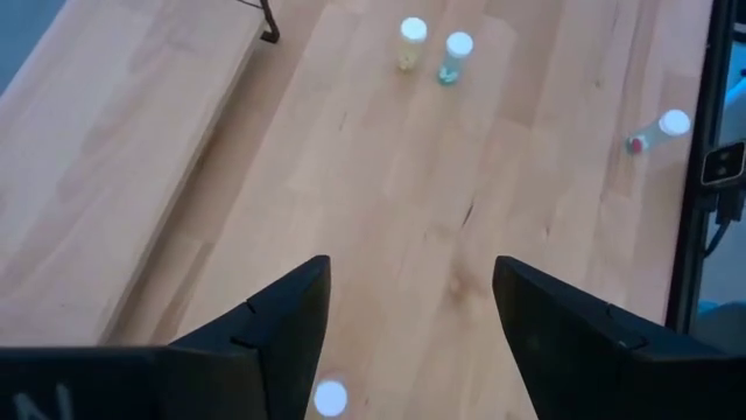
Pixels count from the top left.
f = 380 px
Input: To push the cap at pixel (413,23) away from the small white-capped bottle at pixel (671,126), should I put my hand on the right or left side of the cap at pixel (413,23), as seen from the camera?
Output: right
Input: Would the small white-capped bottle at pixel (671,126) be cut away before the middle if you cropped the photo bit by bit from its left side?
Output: no
